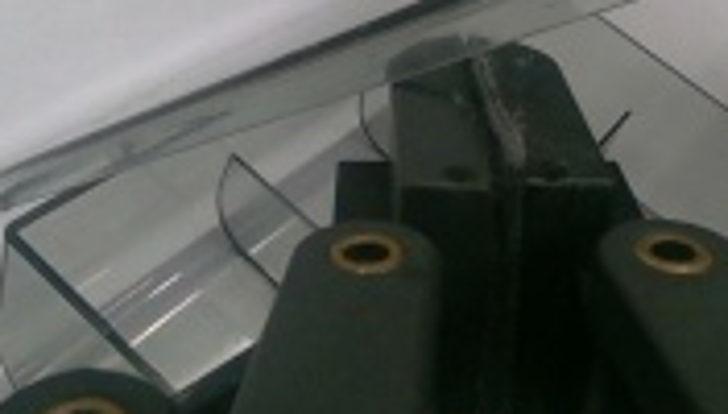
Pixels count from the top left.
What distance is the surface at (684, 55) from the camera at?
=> Roughly 36.1 centimeters
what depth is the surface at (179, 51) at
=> Roughly 25.7 centimeters
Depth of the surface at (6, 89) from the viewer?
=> Roughly 22.6 centimeters
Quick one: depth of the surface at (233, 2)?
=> Roughly 28.1 centimeters
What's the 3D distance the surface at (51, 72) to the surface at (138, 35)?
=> Roughly 3.1 centimeters
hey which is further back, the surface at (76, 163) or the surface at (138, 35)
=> The surface at (138, 35)
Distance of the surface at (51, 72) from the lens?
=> Roughly 23.4 centimeters
